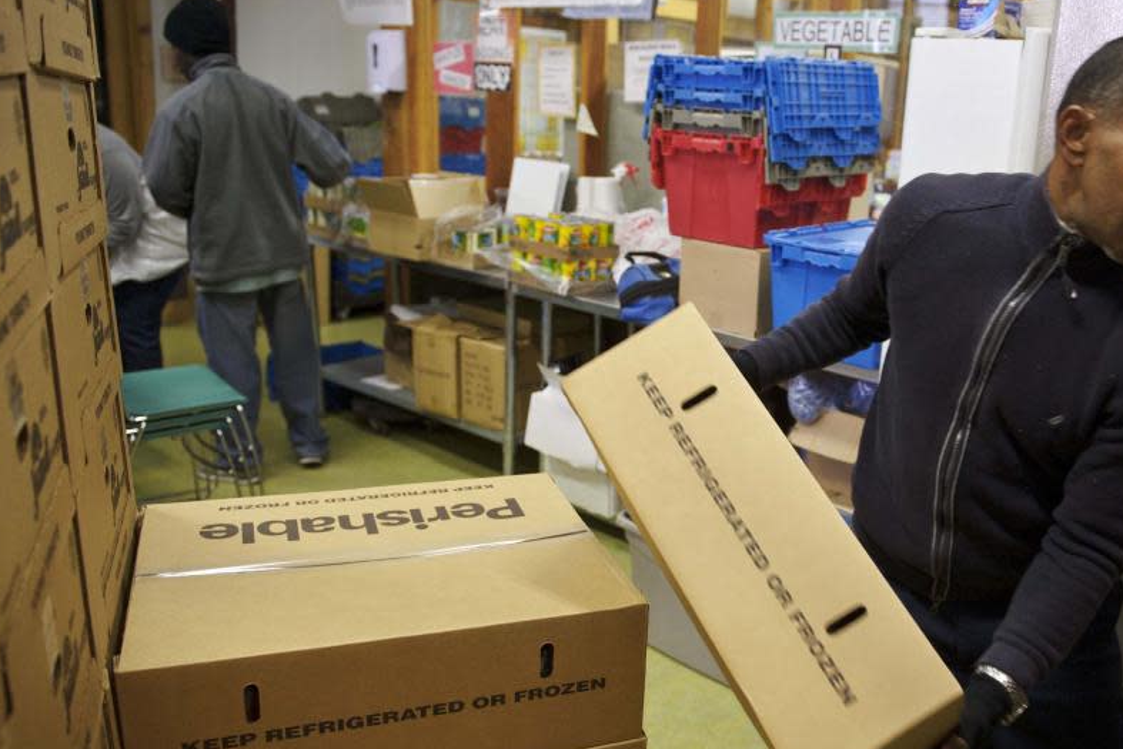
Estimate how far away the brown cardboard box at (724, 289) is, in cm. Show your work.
Edges: (724, 244), (724, 335)
Physical size ≈ 23.5 cm
Size in the image = 335 - 244 = 91 px
Focal length ≈ 1040 px
Distance from the camera = focal length × physical size / size in the image = 1040 × 23.5 / 91 = 268.6 cm
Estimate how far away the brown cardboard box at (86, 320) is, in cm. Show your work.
Edges: (78, 264), (94, 398)
Physical size ≈ 14.2 cm
Size in the image = √((94 - 78)² + (398 - 264)²) = 135 px
Distance from the camera = focal length × physical size / size in the image = 1040 × 14.2 / 135 = 109.4 cm
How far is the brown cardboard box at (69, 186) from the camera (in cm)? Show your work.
Edges: (48, 75), (70, 270)
Physical size ≈ 19.6 cm
Size in the image = √((70 - 48)² + (270 - 75)²) = 196 px
Distance from the camera = focal length × physical size / size in the image = 1040 × 19.6 / 196 = 104.0 cm
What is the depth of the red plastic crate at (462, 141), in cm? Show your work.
Edges: (439, 139), (484, 139)
Physical size ≈ 25.2 cm
Size in the image = 484 - 439 = 45 px
Distance from the camera = focal length × physical size / size in the image = 1040 × 25.2 / 45 = 582.4 cm
